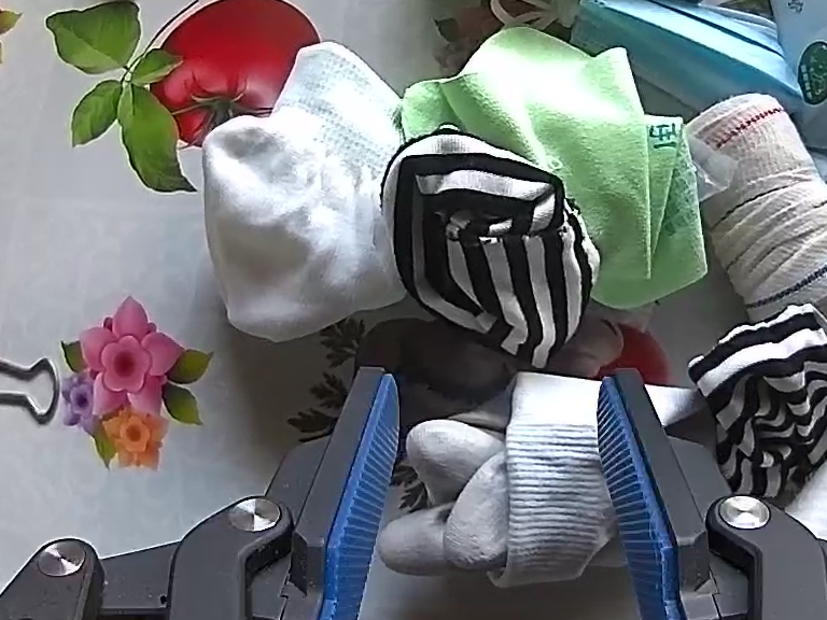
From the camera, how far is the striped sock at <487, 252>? 168 mm
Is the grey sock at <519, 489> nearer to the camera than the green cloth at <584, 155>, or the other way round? The grey sock
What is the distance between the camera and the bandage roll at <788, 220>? 187 mm
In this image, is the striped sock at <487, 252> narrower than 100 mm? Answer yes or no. Yes
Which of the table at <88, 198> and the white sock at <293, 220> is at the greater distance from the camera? The table
